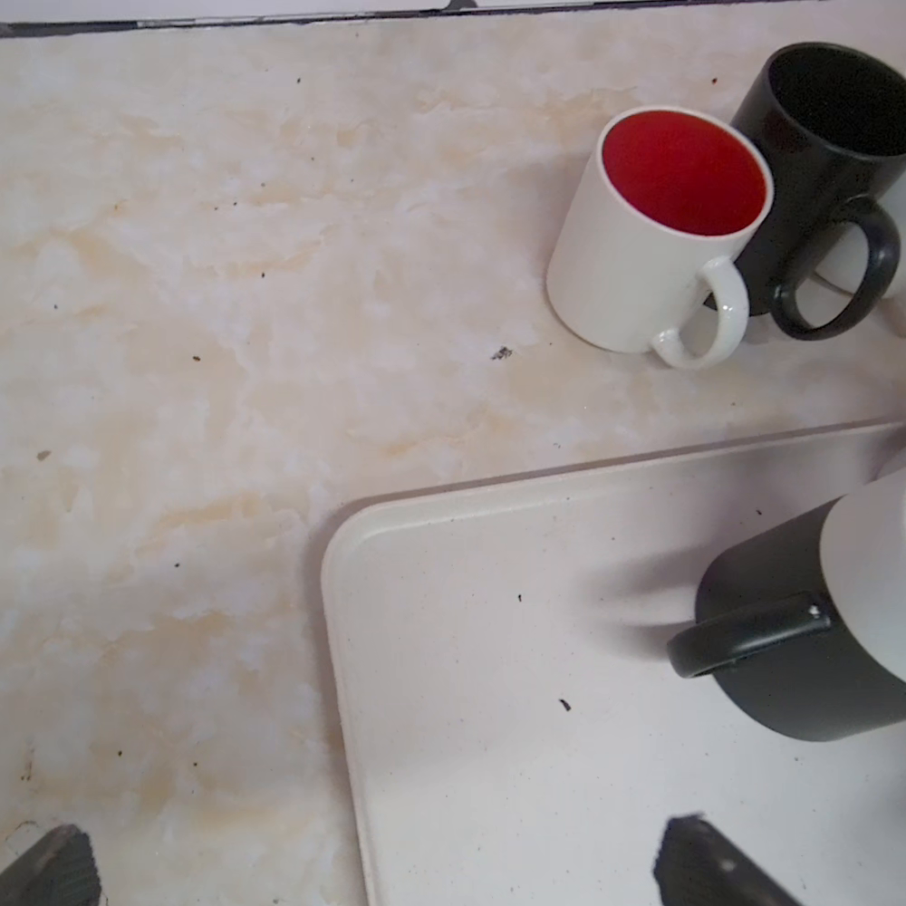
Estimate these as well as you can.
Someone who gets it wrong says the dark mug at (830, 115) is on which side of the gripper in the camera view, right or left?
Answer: left
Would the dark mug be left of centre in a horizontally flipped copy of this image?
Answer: yes
